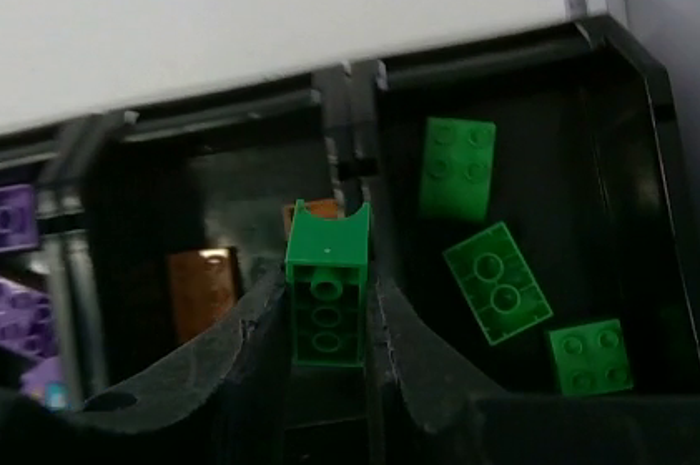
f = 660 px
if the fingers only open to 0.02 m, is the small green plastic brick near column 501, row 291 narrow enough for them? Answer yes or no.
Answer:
no
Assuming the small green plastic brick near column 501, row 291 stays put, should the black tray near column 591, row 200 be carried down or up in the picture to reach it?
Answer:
down
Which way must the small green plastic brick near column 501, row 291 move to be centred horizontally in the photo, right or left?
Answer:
left
